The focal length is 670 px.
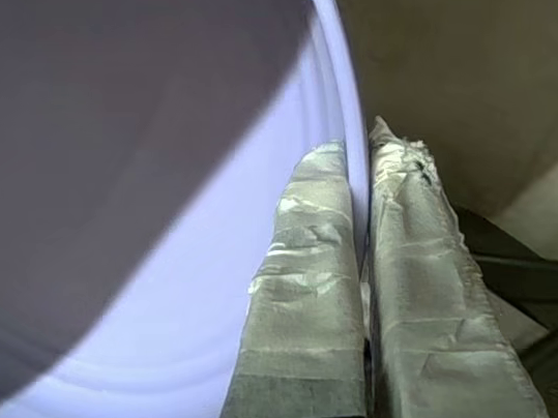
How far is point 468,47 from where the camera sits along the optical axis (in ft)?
2.12

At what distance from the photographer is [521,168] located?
26.37 inches

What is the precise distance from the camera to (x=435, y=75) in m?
0.67

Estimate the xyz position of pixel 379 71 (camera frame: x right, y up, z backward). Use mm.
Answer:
(103, 142, -685)

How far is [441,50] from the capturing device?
65.6 cm

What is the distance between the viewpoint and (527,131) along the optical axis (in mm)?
655

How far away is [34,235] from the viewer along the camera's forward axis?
226 millimetres

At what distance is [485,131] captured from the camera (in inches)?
26.35

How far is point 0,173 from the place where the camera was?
0.737 ft

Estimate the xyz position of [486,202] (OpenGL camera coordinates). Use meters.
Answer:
(0.216, 0.007, -0.693)

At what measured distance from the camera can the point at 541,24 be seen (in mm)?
617
